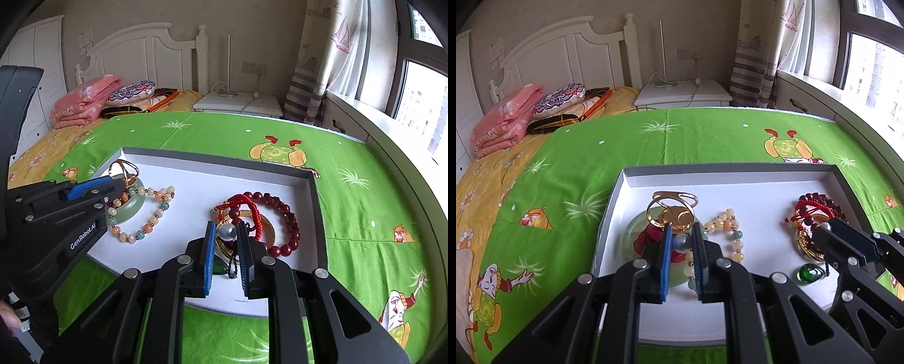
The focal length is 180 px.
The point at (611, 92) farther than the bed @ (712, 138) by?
73 cm
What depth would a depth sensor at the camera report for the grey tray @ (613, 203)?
17 cm
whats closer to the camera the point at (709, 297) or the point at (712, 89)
the point at (709, 297)
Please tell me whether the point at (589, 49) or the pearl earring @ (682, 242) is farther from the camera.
the point at (589, 49)
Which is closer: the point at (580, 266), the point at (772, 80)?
the point at (580, 266)
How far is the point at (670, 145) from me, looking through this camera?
28 cm
